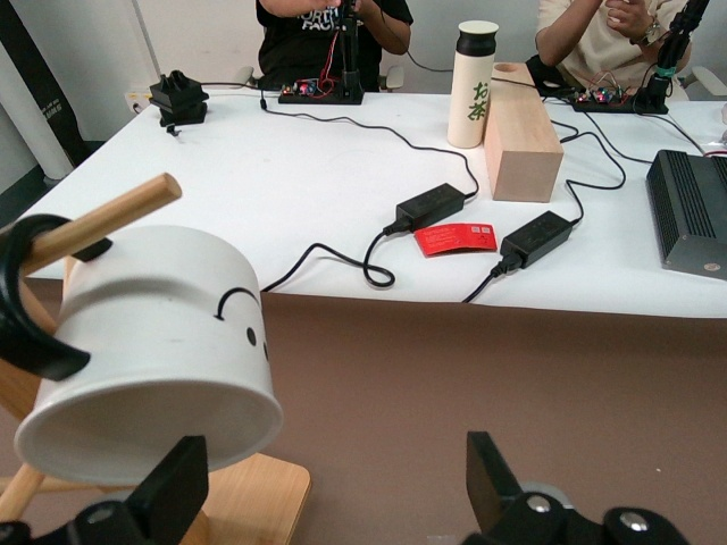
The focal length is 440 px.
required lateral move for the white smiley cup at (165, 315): left
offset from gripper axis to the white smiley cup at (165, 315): left: 66 mm, up: 48 mm
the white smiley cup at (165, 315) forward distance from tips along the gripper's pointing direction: 6 mm
